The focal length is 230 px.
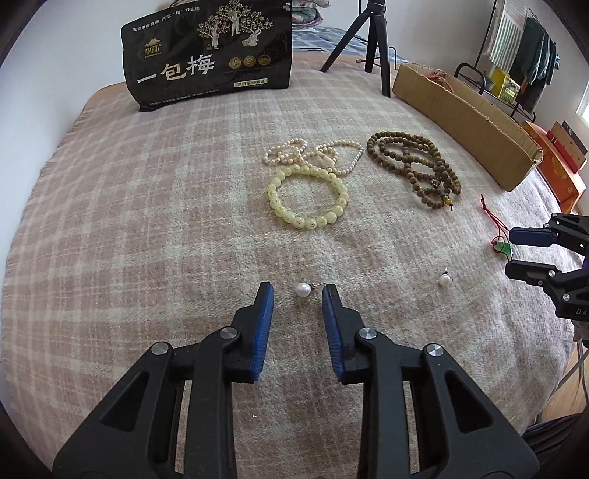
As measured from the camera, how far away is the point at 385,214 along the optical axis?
162 mm

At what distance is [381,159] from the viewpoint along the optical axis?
7.43 inches

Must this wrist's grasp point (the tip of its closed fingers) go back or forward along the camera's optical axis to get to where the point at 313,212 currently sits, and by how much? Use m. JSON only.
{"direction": "forward", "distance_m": 0.029}

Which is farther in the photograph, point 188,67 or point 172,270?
point 188,67

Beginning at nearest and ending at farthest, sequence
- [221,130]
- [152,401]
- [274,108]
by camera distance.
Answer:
1. [152,401]
2. [221,130]
3. [274,108]

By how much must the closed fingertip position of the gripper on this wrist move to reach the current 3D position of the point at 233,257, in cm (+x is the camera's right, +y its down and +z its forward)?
(-3.8, -1.9, 0.7)

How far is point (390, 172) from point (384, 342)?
159mm

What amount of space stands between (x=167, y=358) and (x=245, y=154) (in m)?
0.171

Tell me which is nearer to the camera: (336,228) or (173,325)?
(173,325)

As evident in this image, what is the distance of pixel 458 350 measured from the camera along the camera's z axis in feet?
0.356

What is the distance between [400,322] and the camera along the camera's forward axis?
0.121m

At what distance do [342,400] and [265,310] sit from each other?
0.069 meters

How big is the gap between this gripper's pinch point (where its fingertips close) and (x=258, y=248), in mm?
35

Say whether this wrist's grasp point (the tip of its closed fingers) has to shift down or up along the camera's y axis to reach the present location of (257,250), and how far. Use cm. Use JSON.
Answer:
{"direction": "up", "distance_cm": 2.4}

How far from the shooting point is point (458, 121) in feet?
0.730

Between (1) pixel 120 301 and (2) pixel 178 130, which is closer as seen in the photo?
(1) pixel 120 301

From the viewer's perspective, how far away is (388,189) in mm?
177

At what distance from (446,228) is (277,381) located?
6.65 inches

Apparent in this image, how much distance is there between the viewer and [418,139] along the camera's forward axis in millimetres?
211

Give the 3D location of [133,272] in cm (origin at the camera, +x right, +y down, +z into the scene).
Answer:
(-11.0, 2.7, 12.4)

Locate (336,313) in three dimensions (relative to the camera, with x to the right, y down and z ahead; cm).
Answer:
(1.8, 3.4, 9.2)

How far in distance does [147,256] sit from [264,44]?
0.934ft

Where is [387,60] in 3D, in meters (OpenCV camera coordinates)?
(0.155, -0.286, 0.274)

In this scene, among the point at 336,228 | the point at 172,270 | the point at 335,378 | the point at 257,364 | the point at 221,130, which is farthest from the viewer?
the point at 221,130

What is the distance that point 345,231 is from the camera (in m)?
0.153

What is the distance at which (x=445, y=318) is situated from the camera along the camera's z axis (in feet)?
0.397

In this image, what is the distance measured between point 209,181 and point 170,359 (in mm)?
139
